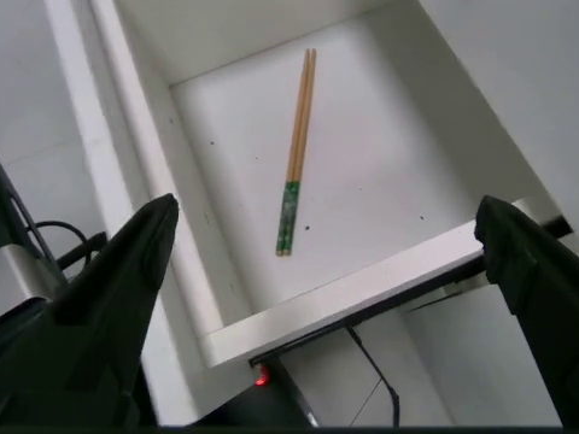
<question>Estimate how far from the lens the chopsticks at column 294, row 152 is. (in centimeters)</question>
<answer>~39.4 cm.</answer>
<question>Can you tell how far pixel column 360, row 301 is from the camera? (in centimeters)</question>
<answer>~21.7 cm.</answer>
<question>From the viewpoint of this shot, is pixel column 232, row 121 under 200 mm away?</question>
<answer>No.</answer>
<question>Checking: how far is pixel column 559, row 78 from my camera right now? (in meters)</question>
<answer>~0.159 m.</answer>
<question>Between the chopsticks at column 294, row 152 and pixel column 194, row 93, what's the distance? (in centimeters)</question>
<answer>~13.7 cm.</answer>
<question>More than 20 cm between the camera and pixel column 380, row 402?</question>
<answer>Yes.</answer>
